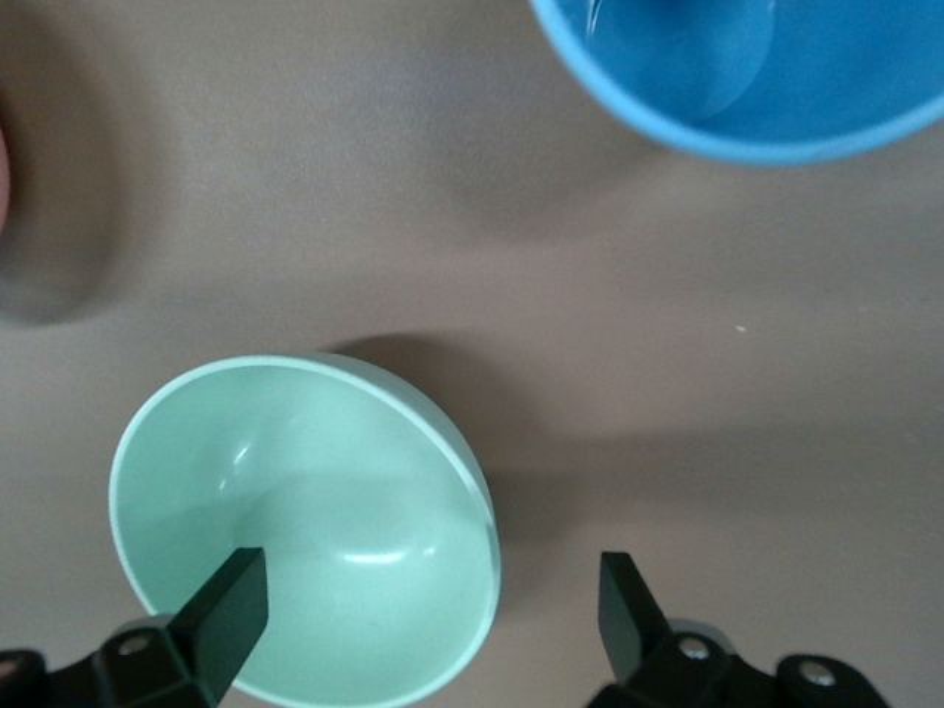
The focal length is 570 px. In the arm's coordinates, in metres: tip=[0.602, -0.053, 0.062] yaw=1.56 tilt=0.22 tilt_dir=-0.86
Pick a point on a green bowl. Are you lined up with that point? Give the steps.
Green bowl: pixel (319, 460)
Going straight down, the gripper lands at: (464, 490)
Gap right in the picture: about -0.061 m
Gap up in the picture: about 0.002 m
Picture right, in the arm's axes = (cos(yaw), sin(yaw)) = (cos(1.56), sin(1.56)) = (0.011, 1.000)
Picture up, in the arm's axes = (-sin(yaw), cos(yaw)) = (-1.000, 0.011)
Move = gap right * picture right + gap up * picture up = -0.061 * (0.011, 1.000) + 0.002 * (-1.000, 0.011) = (-0.003, -0.061) m
Target = tip + move = (0.602, -0.053) + (-0.003, -0.061) = (0.599, -0.114) m
Distance to move = sqrt((-0.003)^2 + (-0.061)^2) = 0.061 m
Lined up (within 0.02 m)? 0.061 >= 0.02, so no
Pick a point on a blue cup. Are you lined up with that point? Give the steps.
Blue cup: pixel (761, 81)
Going straight down, the gripper lands at: (464, 490)
Gap right in the picture: about 0.087 m
Gap up in the picture: about 0.133 m
Picture right, in the arm's axes = (cos(yaw), sin(yaw)) = (cos(1.56), sin(1.56)) = (0.011, 1.000)
Picture up, in the arm's axes = (-sin(yaw), cos(yaw)) = (-1.000, 0.011)
Move = gap right * picture right + gap up * picture up = 0.087 * (0.011, 1.000) + 0.133 * (-1.000, 0.011) = (-0.132, 0.088) m
Target = tip + move = (0.602, -0.053) + (-0.132, 0.088) = (0.470, 0.035) m
Distance to move = sqrt((-0.132)^2 + 0.088^2) = 0.159 m
Lined up (within 0.02 m)? 0.159 >= 0.02, so no
